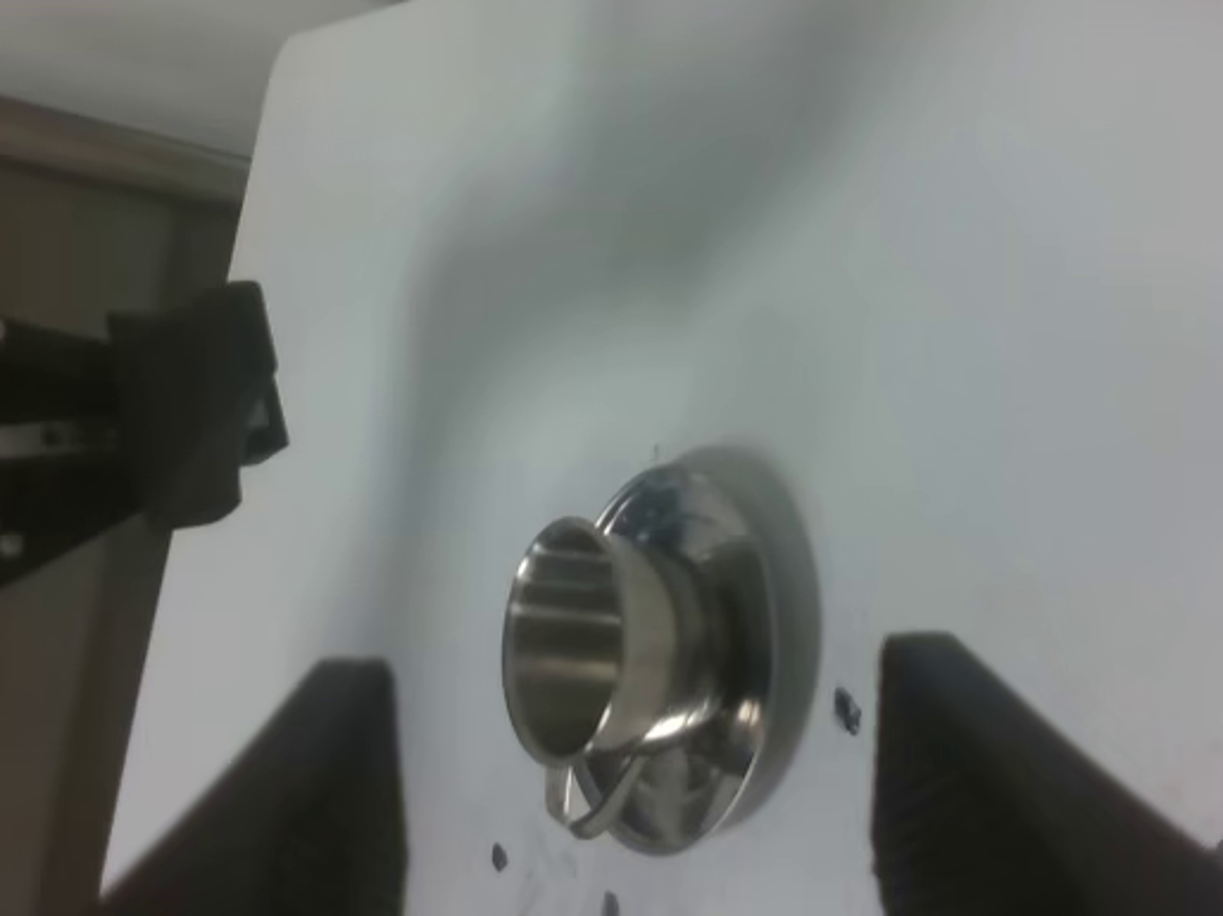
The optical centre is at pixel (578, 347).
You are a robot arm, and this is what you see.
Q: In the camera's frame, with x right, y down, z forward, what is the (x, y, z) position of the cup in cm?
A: (0.7, 7.1, 34.2)
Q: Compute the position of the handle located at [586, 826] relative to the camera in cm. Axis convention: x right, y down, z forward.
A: (0.2, 11.4, 34.8)
